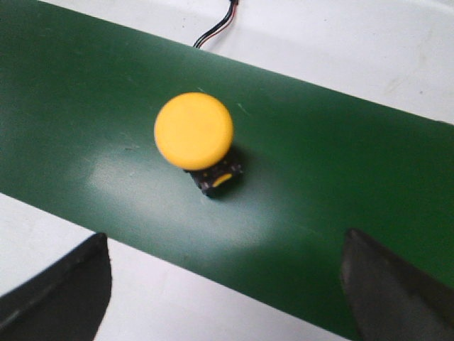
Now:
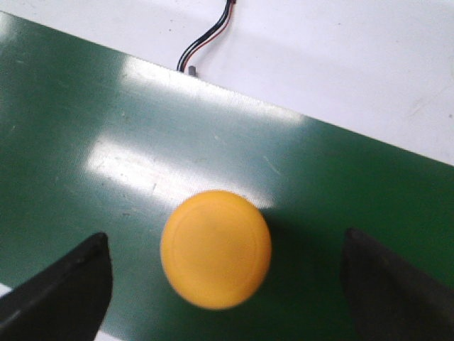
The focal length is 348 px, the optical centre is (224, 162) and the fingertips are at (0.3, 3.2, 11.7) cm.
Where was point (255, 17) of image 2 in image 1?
[255, 15]
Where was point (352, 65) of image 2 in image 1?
[336, 52]
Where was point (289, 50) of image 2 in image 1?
[284, 41]
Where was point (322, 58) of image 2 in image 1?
[311, 47]
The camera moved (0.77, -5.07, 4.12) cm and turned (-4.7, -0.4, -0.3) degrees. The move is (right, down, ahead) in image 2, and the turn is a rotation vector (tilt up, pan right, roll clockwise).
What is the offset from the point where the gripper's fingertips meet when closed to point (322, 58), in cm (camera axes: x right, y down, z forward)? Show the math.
Match in image 1: (311, 47)
Lens distortion: small
With the camera's turn undone = (311, 47) rotated by (4.7, 0.4, 0.3) degrees = (317, 15)
Disparity in y = 15 − 58 = -43 px
Pixels from centre = 15 − 162 = -147 px
Depth = (focal length × move down − pixels from centre × move ahead) ÷ disparity = (348 × (-5.07) − (-147) × 4.12) ÷ (-43) = (-1764.36 − (-605.64)) ÷ (-43) = -1158.72 ÷ (-43) = 26.9 cm
Right of the camera = (x − centre x) × depth ÷ focal length = (322 − 224) × 26.9 ÷ 348 = 7.6 cm
Down from the camera = (y − centre y) × depth ÷ focal length = (58 − 162) × 26.9 ÷ 348 = -8.0 cm
From the fingertips = (right, down, depth) − fingertips = (7.6, -8.0, 26.9) − (0.3, 3.2, 11.7) = (7.3, -11.2, 15.2) cm
Between the fingers? no
